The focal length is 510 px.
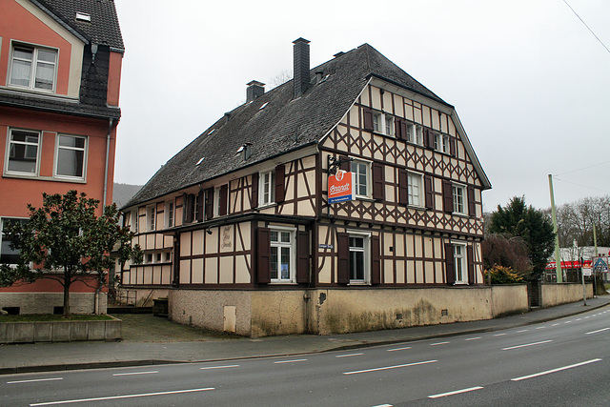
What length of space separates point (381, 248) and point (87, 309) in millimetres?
11123

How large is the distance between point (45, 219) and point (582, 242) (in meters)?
67.8

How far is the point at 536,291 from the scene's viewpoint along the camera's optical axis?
3198 cm

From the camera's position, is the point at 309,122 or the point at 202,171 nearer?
the point at 309,122

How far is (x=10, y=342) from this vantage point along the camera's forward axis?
43.5 ft

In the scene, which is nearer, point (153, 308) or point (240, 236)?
point (240, 236)

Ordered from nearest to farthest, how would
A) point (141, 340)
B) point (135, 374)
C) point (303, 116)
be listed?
point (135, 374) < point (141, 340) < point (303, 116)

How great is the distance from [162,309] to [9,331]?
10.3 meters

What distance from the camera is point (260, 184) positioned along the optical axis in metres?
21.8

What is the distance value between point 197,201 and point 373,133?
1044cm

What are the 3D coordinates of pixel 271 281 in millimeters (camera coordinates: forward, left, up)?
(17625, 1167, -2695)

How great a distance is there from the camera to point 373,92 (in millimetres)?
21703

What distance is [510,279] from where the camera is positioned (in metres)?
30.2

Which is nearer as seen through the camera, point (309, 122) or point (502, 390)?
point (502, 390)

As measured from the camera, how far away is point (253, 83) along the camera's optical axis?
3575cm

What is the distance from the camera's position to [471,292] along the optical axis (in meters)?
24.8

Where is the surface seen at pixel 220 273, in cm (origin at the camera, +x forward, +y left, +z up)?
(1908, 315, -260)

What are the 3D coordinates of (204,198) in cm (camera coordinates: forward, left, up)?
(2597, 511, 24)

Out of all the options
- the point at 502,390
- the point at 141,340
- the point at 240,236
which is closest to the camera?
the point at 502,390

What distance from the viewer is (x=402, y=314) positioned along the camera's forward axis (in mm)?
20875

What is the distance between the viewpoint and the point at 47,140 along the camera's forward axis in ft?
54.9

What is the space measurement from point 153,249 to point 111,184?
1248cm

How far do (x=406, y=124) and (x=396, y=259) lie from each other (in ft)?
20.5
